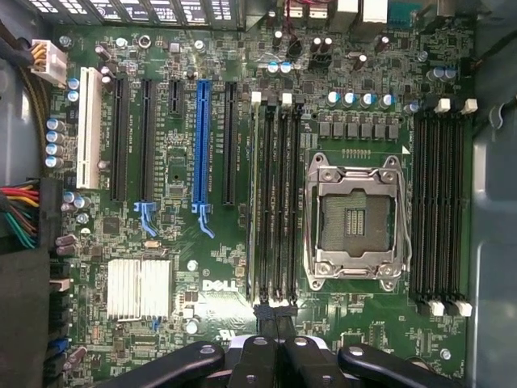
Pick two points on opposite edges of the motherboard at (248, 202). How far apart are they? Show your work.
Physical size ≈ 30.5 cm
Edges: (64, 206), (468, 199)
Size in the image = sqrt((468 - 64)^2 + (206 - 199)^2) = 404 px
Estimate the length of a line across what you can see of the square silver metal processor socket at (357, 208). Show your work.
Physical size ≈ 8.4 cm
Edges: (356, 279), (358, 167)
Size in the image = sqrt((358 - 356)^2 + (279 - 167)^2) = 112 px
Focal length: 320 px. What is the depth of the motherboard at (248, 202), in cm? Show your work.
Depth = focal length * physical size / size in the image = 320 * 30.5 / 404 = 24.2 cm
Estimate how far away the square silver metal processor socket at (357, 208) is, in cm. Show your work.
Depth = focal length * physical size / size in the image = 320 * 8.4 / 112 = 24.0 cm
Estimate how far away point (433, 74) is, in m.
0.24
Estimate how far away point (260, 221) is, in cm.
24.0
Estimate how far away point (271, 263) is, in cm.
24.0
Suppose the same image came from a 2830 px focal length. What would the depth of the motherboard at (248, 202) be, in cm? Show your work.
Depth = focal length * physical size / size in the image = 2830 * 30.5 / 404 = 213.7 cm
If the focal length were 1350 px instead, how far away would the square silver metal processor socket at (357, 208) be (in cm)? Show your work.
Depth = focal length * physical size / size in the image = 1350 * 8.4 / 112 = 101.2 cm
